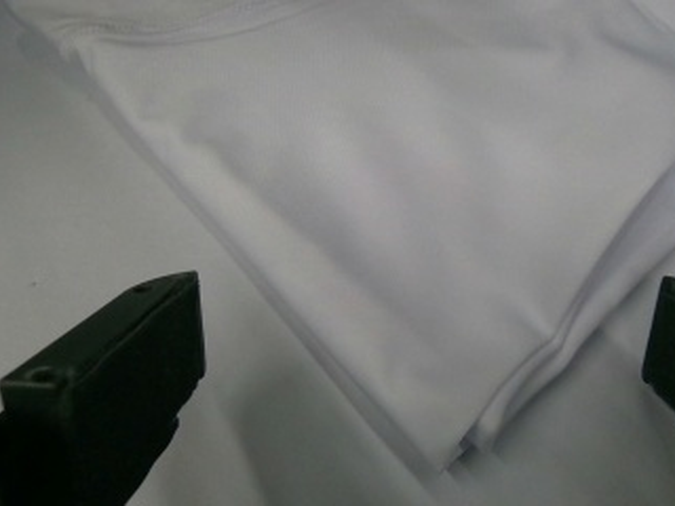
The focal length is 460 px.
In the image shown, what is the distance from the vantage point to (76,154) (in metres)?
0.154

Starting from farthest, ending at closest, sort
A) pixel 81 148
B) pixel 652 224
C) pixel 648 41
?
pixel 81 148 > pixel 648 41 > pixel 652 224

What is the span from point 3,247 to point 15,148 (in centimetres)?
4.1

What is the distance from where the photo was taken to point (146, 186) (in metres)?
0.143

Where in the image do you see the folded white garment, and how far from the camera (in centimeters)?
[406, 211], 11.5 centimeters

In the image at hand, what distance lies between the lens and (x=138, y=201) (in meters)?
0.140

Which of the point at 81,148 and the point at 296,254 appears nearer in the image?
the point at 296,254

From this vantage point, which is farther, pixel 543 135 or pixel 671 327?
pixel 543 135

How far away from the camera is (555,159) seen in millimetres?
112

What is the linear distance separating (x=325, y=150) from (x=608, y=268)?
78 millimetres

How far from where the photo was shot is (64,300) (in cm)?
12.6

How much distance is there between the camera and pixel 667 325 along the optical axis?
0.071 metres

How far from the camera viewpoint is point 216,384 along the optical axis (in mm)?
107

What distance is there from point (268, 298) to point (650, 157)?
97mm

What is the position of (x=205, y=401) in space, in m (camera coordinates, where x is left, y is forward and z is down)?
(0.029, 0.106, 0.033)

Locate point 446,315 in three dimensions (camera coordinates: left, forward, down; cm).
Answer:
(-2.4, 9.8, 1.4)

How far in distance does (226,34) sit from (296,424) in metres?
0.127

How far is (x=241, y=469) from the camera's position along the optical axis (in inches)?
3.82
